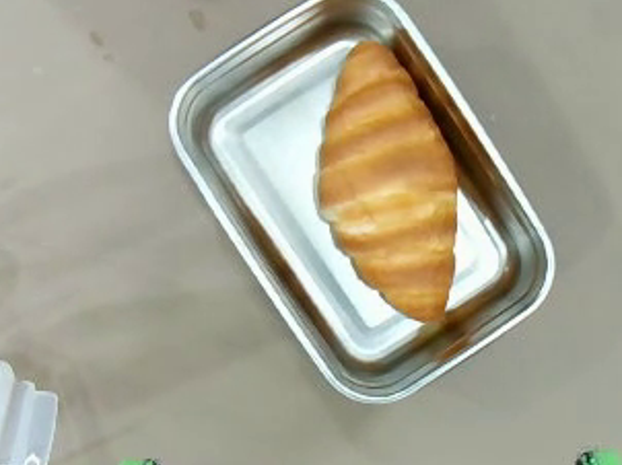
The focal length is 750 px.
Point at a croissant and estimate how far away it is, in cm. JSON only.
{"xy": [388, 188], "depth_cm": 35.7}
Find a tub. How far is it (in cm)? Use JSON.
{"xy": [186, 122], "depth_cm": 36.5}
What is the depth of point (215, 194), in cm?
36.3
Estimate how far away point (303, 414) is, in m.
0.408
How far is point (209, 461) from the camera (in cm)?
40.7
